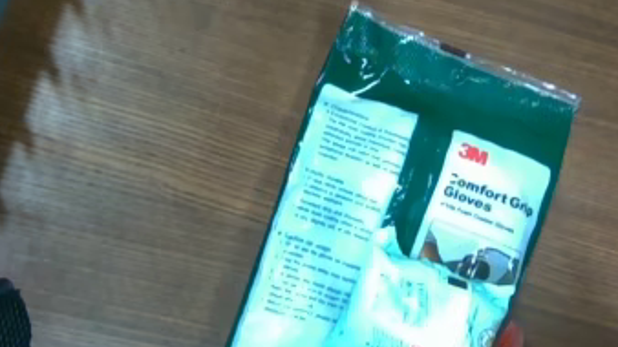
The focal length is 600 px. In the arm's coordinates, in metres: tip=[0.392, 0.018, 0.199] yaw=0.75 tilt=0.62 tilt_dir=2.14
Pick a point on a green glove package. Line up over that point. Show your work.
Green glove package: at (432, 139)
Going straight down, the gripper lands at: (285, 230)
Error right in the picture ≈ 0.073 m
Error up in the picture ≈ 0.046 m
Picture right, in the arm's axes = (cos(yaw), sin(yaw)) = (cos(0.75), sin(0.75)) = (0.732, 0.682)
Picture up, in the arm's axes = (-sin(yaw), cos(yaw)) = (-0.682, 0.732)
Move = error right × picture right + error up × picture up = 0.073 × (0.732, 0.682) + 0.046 × (-0.682, 0.732) = (0.022, 0.083) m
New position = tip + move = (0.392, 0.018) + (0.022, 0.083) = (0.414, 0.101) m
Length of the move = √(0.022² + 0.083²) = 0.086 m
Already lined up (within 0.02 m)? 0.086 ≥ 0.02, so no
